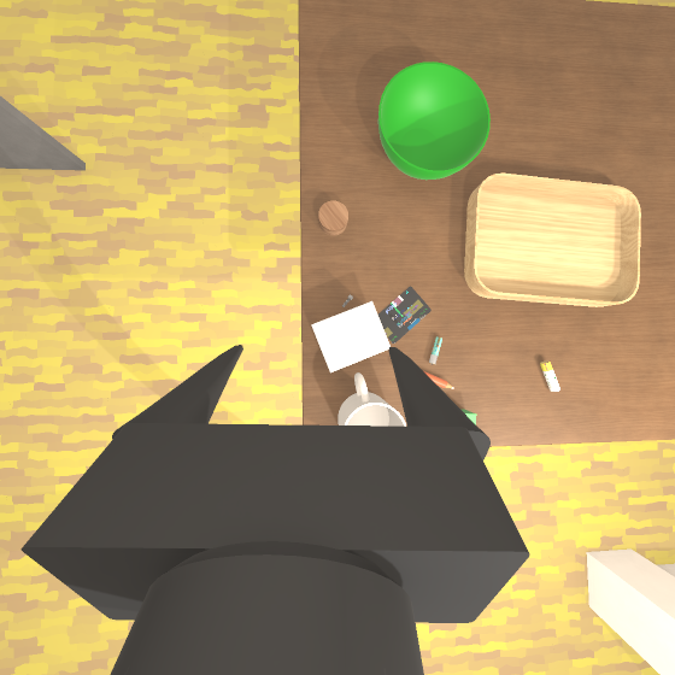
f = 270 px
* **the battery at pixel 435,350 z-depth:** 44.2 cm
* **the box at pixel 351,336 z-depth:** 39.2 cm
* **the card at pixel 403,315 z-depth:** 45.1 cm
